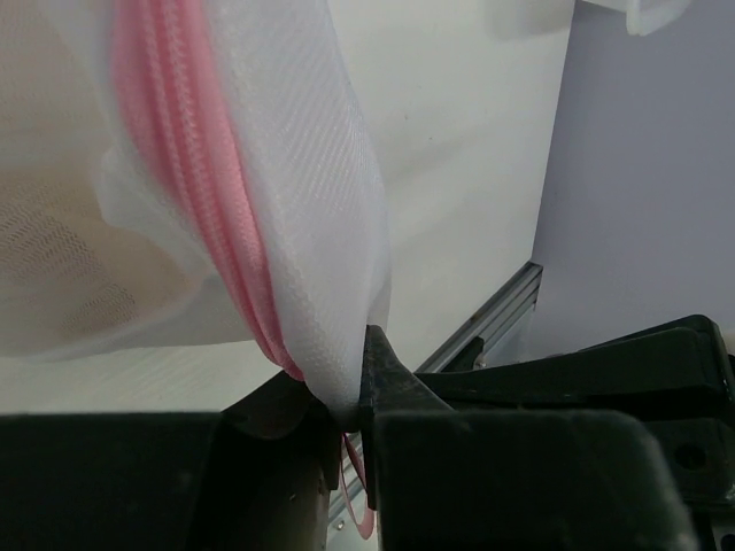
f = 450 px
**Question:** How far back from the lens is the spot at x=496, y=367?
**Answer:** Depth: 16.3 cm.

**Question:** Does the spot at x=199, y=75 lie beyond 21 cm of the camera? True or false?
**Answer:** False.

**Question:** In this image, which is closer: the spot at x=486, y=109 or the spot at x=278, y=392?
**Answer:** The closer one is the spot at x=278, y=392.

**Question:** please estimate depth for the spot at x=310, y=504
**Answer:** Roughly 6.7 cm from the viewpoint.

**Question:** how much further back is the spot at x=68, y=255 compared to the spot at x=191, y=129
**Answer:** 8.7 cm farther.

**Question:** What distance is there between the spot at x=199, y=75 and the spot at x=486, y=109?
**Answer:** Looks like 37.2 cm.

